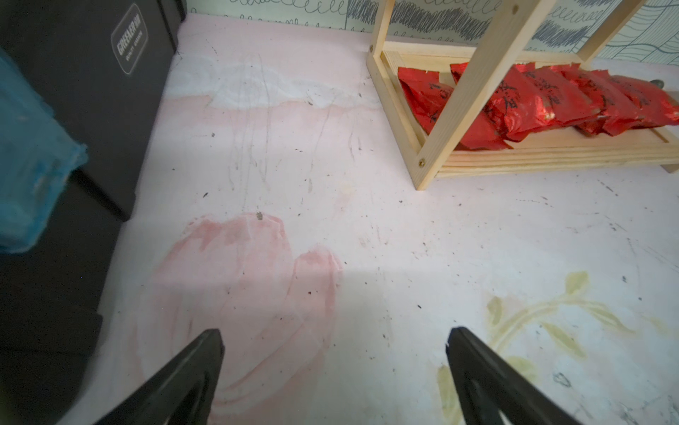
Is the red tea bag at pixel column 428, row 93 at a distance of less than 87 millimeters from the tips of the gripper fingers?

No.

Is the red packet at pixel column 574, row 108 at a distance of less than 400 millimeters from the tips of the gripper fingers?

Yes.

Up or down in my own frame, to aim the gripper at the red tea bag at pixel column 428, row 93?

Up.

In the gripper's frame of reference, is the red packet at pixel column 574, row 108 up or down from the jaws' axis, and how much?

66 millimeters up.

